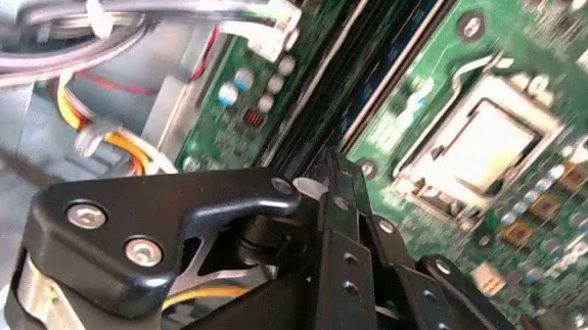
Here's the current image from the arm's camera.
Query: Is there more horizontal room between the square silver processor at <498, 129> and the right edge of the photo than between it and the left edge?
[A] yes [B] no
Result: B
Query: If the image were flipped top to bottom before planning, on which side, left or right, would the motherboard at <494, 149> appear?
[A] right [B] left
Result: A
